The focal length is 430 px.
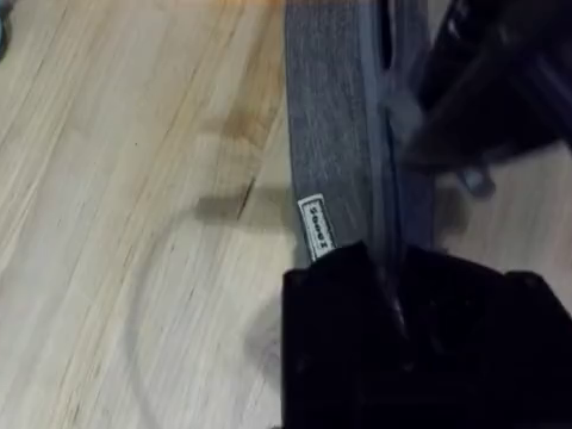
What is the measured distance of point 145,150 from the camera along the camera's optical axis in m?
0.29

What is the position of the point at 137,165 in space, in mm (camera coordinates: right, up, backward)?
(-99, 33, -290)

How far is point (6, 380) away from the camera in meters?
0.28

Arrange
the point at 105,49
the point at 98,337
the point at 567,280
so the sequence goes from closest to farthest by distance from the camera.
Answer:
the point at 567,280, the point at 98,337, the point at 105,49

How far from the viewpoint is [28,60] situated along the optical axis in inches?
12.04

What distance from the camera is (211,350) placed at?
271mm

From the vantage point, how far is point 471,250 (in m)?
0.27

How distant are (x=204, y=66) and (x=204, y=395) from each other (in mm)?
214

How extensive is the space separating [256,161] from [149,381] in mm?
156

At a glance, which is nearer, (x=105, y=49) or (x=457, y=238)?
(x=457, y=238)

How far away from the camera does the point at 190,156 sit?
0.29 m

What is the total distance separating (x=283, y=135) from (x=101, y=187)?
0.13 metres

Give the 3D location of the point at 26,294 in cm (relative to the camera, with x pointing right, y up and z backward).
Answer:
(-17.2, -5.3, -28.6)

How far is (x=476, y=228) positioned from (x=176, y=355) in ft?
0.66

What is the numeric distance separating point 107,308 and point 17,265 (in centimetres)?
7.1

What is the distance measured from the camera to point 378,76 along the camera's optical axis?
7.82 inches

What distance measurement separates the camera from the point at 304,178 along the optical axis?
0.23 metres

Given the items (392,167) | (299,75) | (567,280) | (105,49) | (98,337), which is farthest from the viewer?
(105,49)

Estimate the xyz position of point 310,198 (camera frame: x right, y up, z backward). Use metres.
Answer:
(0.013, 0.009, -0.230)

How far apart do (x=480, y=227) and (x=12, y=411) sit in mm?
320

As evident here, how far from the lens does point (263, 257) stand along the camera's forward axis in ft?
0.90

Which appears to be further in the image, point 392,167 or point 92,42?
point 92,42

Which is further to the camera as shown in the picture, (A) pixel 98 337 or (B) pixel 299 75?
(A) pixel 98 337
